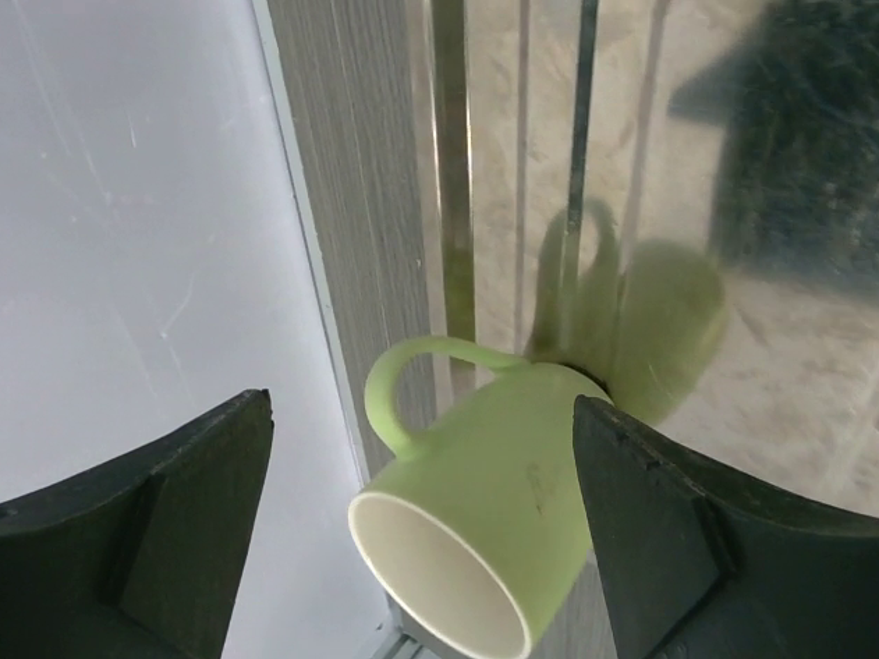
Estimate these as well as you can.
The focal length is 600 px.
Compared with the jaws, the green cup at (468, 514) is off to the right.
Measured from the camera, the green cup at (468, 514) is 189 millimeters away.
